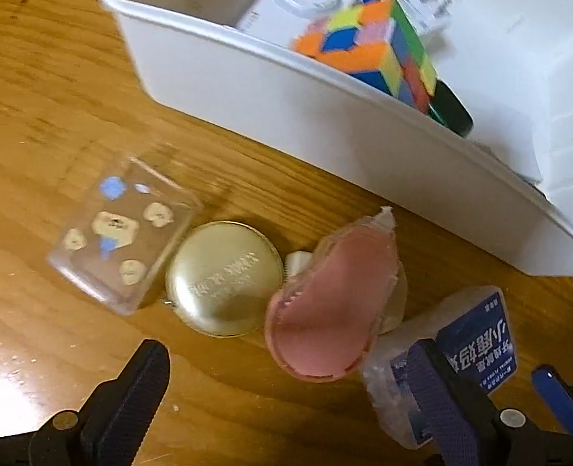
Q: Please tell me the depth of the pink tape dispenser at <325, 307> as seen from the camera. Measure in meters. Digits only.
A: 0.139
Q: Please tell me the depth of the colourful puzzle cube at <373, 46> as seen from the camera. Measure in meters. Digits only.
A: 0.132
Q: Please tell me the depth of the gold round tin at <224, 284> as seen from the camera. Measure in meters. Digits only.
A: 0.156
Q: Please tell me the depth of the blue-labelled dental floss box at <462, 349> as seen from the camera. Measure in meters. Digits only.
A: 0.160
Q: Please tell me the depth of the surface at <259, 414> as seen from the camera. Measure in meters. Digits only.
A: 0.165
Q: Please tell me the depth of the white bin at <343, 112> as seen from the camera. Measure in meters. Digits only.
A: 0.127
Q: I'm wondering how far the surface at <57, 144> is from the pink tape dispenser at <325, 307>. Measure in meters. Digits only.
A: 0.159
